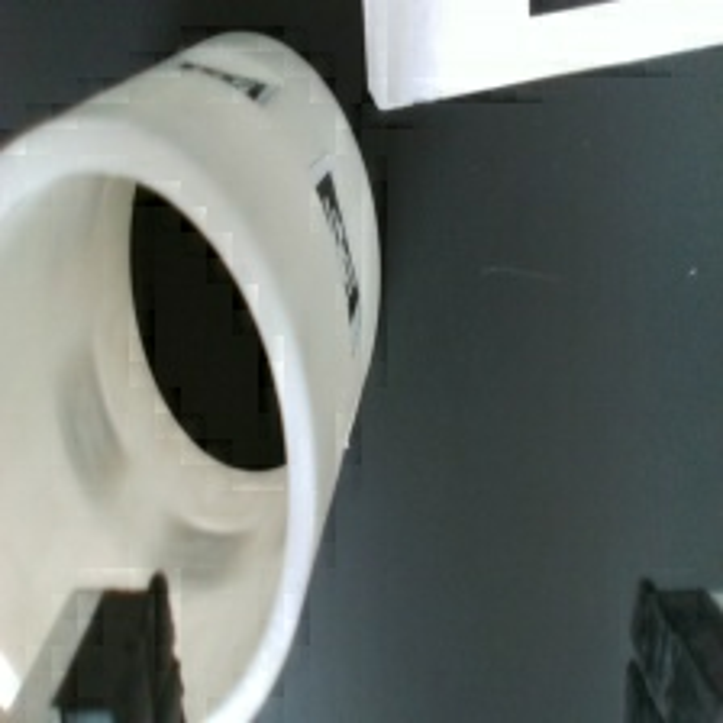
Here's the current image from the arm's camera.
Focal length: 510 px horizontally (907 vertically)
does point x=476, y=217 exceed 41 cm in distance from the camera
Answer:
no
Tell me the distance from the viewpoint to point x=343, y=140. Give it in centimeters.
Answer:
around 15.6 cm
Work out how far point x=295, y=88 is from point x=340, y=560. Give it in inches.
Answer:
around 3.9 in
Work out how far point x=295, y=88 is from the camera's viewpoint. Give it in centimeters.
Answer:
around 14.2 cm
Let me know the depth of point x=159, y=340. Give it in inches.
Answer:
around 7.0 in
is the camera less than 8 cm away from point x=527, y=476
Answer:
no
